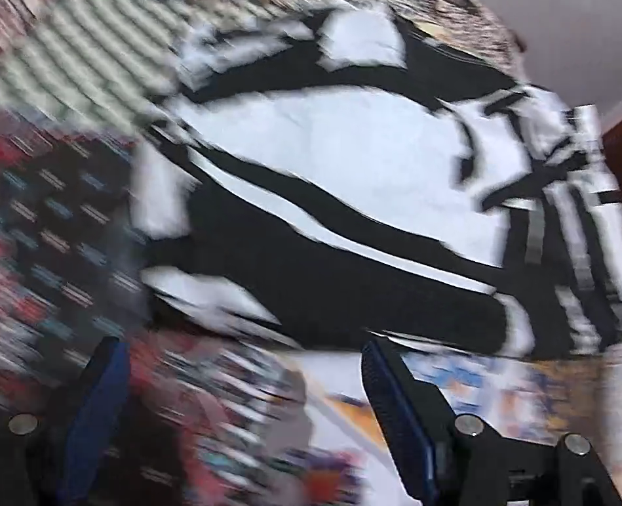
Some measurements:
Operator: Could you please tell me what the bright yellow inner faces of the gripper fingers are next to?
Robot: The inner faces are blue, not yellow; they're near patterned cloth.
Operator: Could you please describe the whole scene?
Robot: A piece of black-and-white fabric, which looks like a garment, lies spread over several patterned cloths. Two dark gripper fingers with blue inner faces reach in from the bottom of the view. The picture is somewhat blurry, and a plain greyish area shows in the top right corner.
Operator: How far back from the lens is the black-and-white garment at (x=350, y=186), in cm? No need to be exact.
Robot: 21cm
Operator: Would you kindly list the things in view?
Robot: A black-and-white piece of fabric, several patterned cloths and two gripper fingers are in view.
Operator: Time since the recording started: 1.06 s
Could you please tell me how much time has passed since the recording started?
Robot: 1.06 s
